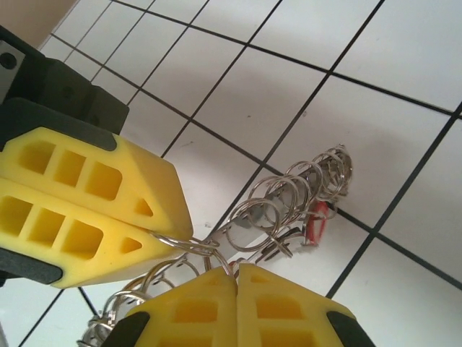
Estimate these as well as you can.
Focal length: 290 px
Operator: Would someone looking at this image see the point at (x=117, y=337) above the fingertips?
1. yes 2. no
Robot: 2
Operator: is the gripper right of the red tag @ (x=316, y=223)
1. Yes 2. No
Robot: 2
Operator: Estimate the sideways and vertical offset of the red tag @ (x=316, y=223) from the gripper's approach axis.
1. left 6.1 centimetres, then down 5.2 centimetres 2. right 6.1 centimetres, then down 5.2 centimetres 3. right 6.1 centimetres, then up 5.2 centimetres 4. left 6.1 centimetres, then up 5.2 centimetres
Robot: 2
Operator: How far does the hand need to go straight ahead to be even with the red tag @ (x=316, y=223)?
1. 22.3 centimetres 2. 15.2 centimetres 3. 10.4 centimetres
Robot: 3
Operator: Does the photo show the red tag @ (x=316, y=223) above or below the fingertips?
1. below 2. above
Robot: 2
